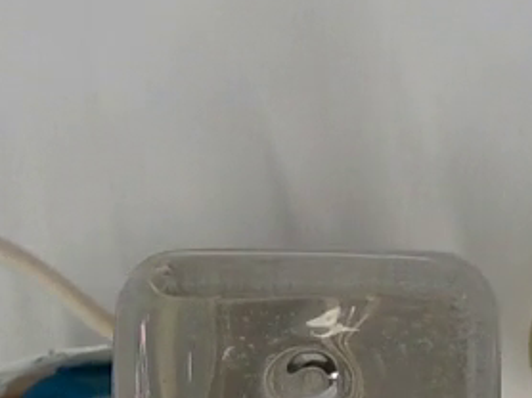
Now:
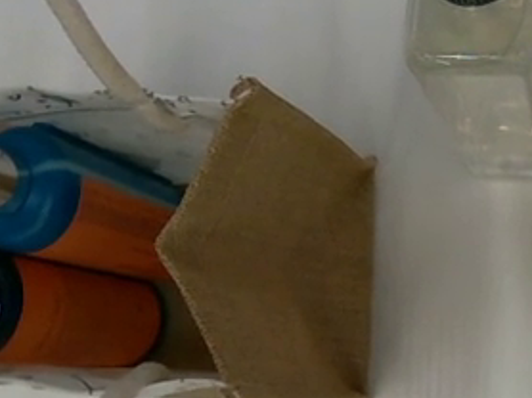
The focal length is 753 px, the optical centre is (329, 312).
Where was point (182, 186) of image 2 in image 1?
hidden
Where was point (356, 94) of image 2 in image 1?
[315, 242]
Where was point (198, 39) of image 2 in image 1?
[163, 227]
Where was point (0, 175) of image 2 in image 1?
out of view
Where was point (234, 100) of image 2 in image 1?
hidden
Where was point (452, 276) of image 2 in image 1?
hidden
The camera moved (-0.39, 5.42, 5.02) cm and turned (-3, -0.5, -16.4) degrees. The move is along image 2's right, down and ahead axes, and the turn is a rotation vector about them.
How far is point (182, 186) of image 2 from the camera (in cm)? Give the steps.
Match in image 1: hidden, so can't triangulate
Estimated depth ≈ 42.2 cm
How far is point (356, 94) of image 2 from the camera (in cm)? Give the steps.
Match in image 1: (315, 242)
Lens distortion: small
With the camera's turn undone = (315, 242) rotated by (3, 0.5, 16.4) degrees = (348, 202)
Parallax in y = 202 − 94 = 108 px
Pixels from centre = 202 − 312 = -110 px
Depth = (focal length × move down − pixels from centre × move ahead) / parallax = (753 × 5.42 − (-110) × 5.02) / 108 = (4081.26 − (-552.2)) / 108 = 4633.46 / 108 = 42.9 cm
